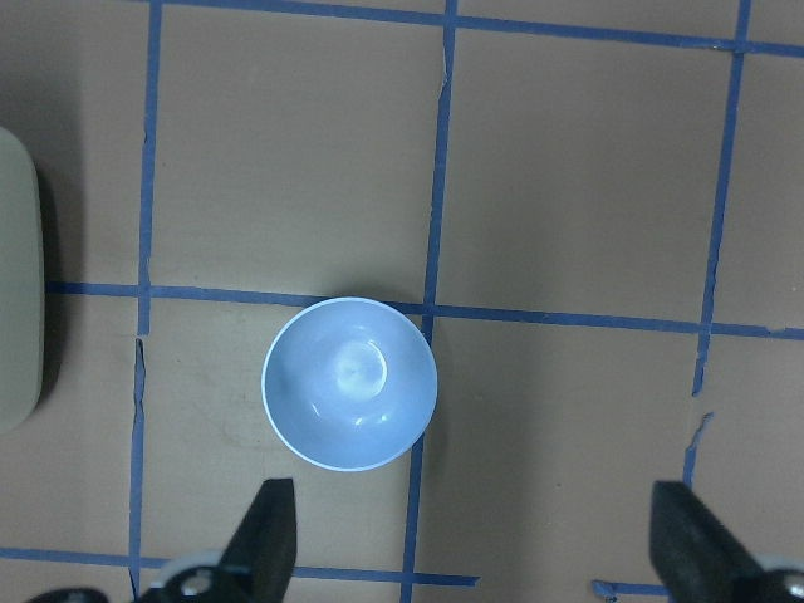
Width across the blue bowl, please. Roughly is fine.
approximately 13 cm
Can you tell how far the blue bowl is from the camera? Roughly is fine.
approximately 50 cm
